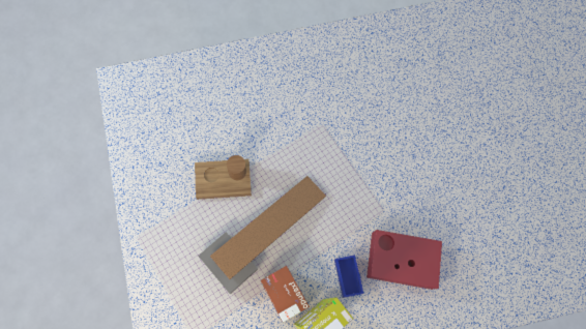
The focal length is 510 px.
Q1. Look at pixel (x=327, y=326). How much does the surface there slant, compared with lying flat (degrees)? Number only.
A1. 0

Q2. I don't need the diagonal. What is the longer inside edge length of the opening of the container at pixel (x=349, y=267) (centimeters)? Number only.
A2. 6.1

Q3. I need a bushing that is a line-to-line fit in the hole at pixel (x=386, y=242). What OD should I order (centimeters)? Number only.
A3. 2.9

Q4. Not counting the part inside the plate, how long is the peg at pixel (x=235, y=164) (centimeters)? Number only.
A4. 5.2

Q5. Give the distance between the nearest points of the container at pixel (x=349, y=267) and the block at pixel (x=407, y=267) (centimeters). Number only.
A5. 1.5

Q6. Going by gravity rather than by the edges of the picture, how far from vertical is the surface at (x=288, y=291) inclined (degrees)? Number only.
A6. 90

